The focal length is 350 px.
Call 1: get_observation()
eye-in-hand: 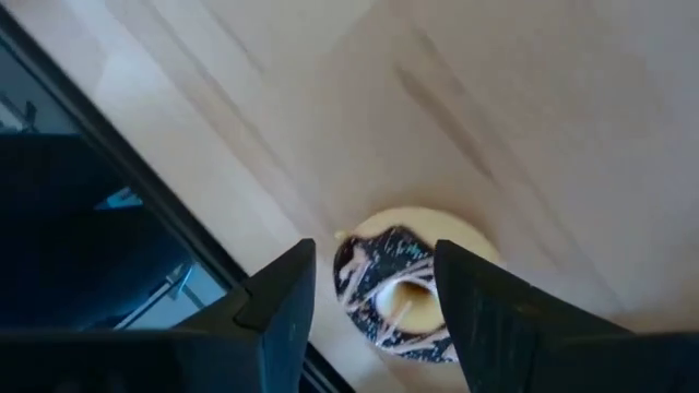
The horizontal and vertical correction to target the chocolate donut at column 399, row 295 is 0.6 inches to the right and 1.9 inches down.
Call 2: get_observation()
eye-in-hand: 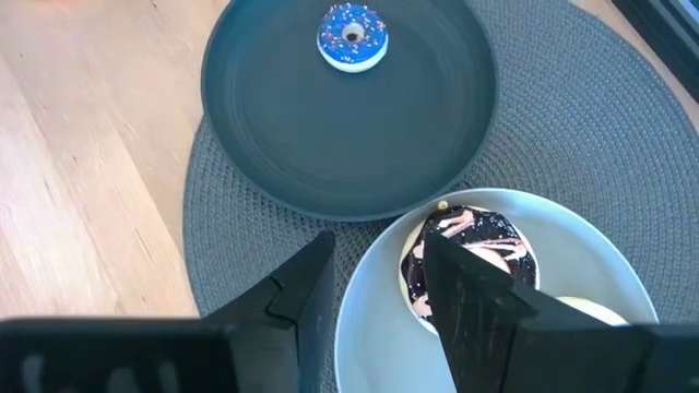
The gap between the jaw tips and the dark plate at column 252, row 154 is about 6.1 inches.
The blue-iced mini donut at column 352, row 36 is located 7.5 inches from the end effector's fingertips.
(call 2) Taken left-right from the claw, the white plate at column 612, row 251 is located 6.1 inches to the right.
